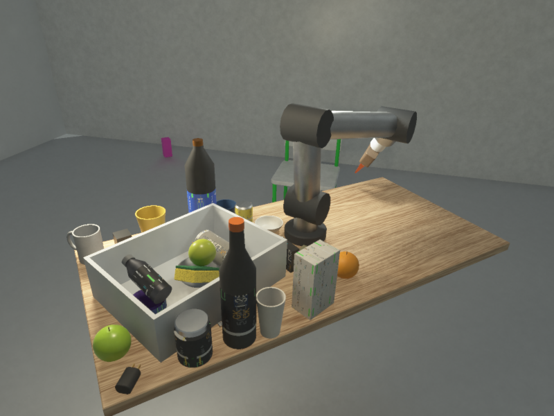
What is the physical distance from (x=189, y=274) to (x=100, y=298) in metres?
0.247

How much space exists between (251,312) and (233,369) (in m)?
1.160

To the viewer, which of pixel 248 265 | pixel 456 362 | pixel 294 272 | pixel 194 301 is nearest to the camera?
pixel 248 265

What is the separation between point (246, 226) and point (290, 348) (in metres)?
1.078

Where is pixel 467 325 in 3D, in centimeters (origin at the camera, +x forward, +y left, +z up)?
(212.2, -104.0, -64.0)

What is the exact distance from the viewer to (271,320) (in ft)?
2.770

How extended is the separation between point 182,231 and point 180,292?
0.640 ft

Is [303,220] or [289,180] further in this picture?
[289,180]

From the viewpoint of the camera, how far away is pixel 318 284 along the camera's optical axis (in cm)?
89.4

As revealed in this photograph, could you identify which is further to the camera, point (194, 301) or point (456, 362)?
point (456, 362)

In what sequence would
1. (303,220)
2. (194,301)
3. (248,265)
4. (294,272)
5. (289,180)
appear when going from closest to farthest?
(248,265) < (194,301) < (294,272) < (303,220) < (289,180)

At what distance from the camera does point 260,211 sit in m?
1.405

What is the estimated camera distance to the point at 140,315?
799 millimetres

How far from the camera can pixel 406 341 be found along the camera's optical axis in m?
2.010

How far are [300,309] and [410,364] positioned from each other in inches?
48.08

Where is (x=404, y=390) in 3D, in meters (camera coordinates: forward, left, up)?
(1.756, -0.577, -0.821)

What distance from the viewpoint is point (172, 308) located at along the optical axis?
30.86 inches

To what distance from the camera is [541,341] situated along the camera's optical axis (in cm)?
203.3

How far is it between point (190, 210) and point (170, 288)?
34.3cm

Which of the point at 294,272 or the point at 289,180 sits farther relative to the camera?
the point at 289,180

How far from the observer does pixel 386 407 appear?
5.506 feet

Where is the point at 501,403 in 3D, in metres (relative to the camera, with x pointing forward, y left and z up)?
(1.710, -0.984, -0.857)

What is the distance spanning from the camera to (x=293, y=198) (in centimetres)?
118.2
